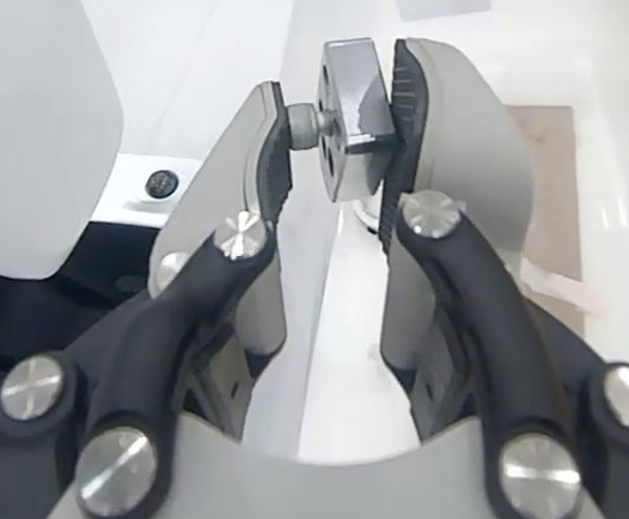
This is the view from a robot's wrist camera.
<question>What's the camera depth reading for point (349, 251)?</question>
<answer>35.5 cm.</answer>
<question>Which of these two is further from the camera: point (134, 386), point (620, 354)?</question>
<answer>Point (620, 354).</answer>
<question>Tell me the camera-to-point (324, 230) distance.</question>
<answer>36.4 cm.</answer>
